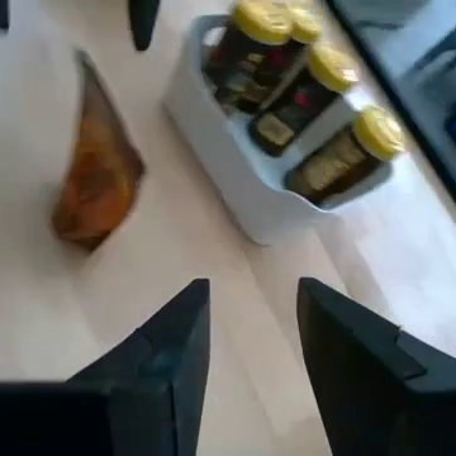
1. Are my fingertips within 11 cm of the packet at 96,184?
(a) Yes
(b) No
b
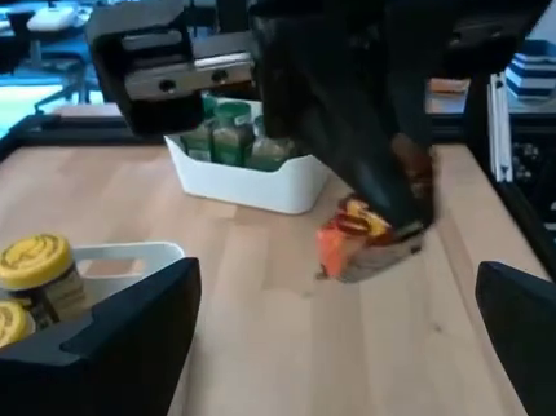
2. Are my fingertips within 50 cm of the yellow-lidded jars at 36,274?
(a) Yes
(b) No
a
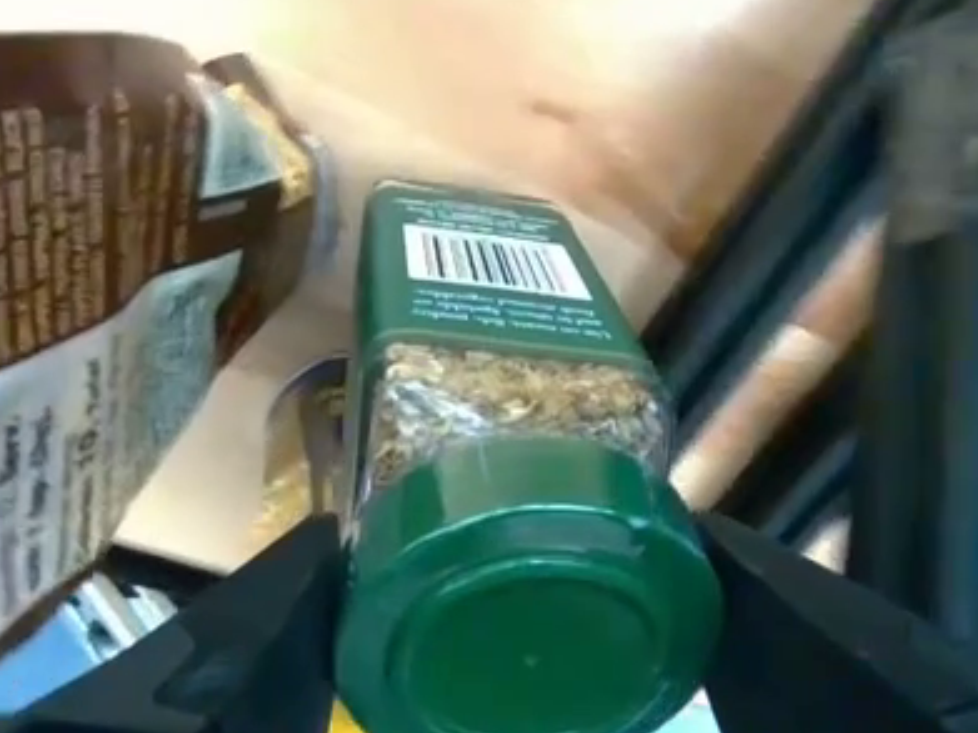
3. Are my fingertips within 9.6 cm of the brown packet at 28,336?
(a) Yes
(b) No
a
